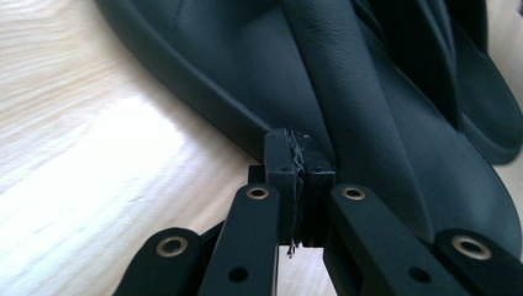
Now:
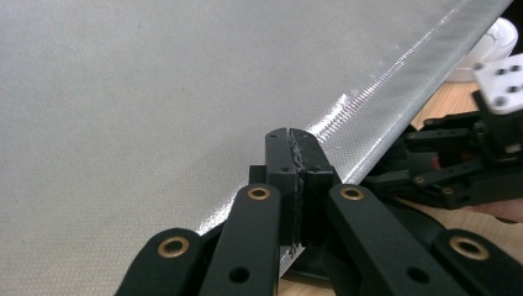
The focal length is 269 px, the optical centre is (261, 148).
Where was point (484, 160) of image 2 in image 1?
out of view
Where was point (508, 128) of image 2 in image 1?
out of view
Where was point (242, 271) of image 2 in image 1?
on the gripper
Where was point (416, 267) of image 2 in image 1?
on the gripper
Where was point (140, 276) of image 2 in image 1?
on the gripper
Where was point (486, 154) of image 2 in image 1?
out of view
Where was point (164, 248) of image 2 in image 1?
on the gripper
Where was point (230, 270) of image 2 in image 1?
on the gripper
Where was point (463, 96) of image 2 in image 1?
out of view
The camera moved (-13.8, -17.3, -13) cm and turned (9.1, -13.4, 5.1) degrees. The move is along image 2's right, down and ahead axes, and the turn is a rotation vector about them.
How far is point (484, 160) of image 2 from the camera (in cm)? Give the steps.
Same point in image 1: out of view, so can't triangulate
Estimated depth: about 21.1 cm
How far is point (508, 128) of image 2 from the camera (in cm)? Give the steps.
Same point in image 1: out of view, so can't triangulate
Estimated depth: about 18.1 cm
